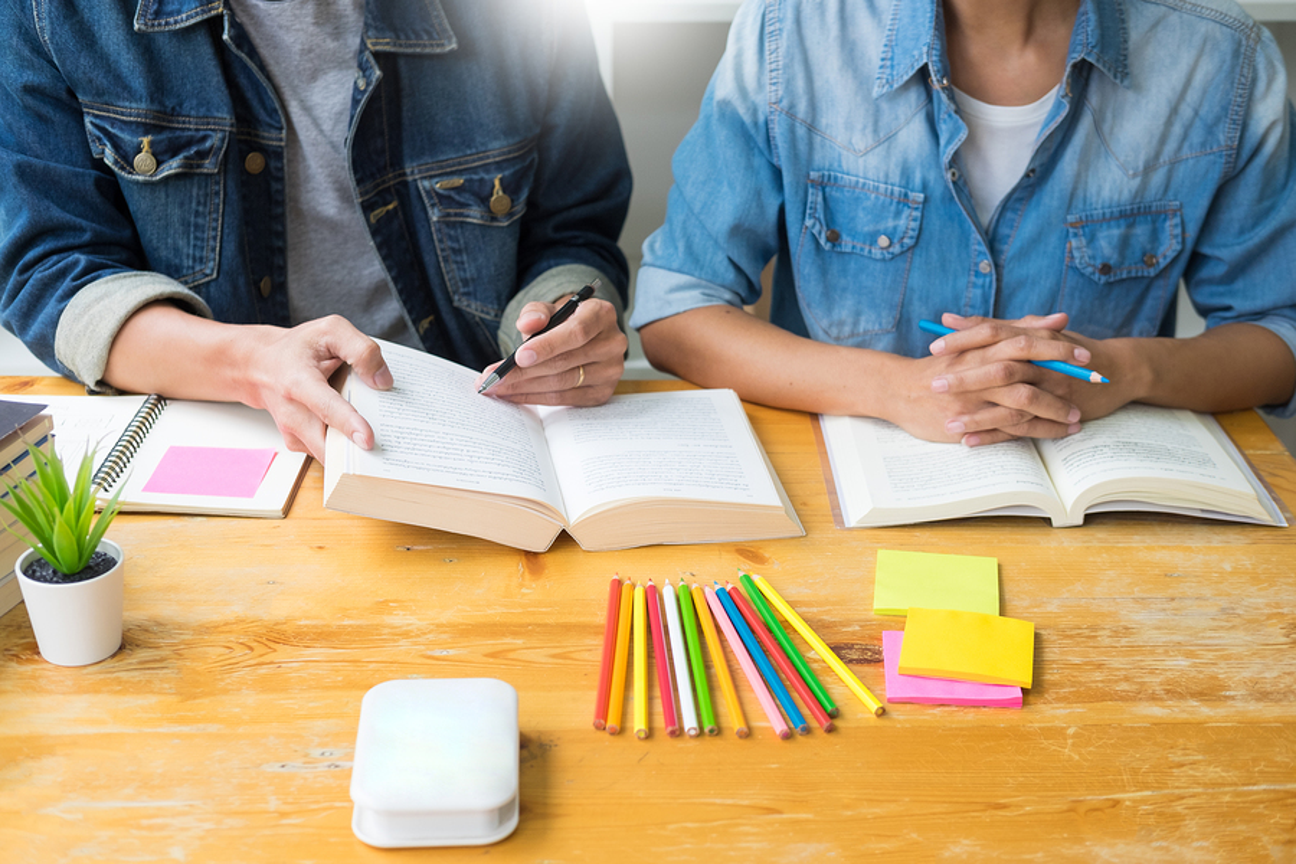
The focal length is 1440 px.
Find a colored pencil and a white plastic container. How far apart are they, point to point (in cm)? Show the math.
Colored pencil: at (621, 658), depth ≈ 85.2 cm
White plastic container: at (437, 763), depth ≈ 75.0 cm
Difference in the image plane ≈ 10.2 cm
Depth difference = 85.2 - 75.0 = 10.2 cm
Total distance = √(difference in the image plane² + depth difference²) = √(10.2² + 10.2²) = 14.4 cm
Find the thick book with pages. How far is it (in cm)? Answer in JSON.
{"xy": [553, 464], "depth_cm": 99.9}
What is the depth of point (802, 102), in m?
1.184
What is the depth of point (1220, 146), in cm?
117.7
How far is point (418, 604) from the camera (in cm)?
89.6
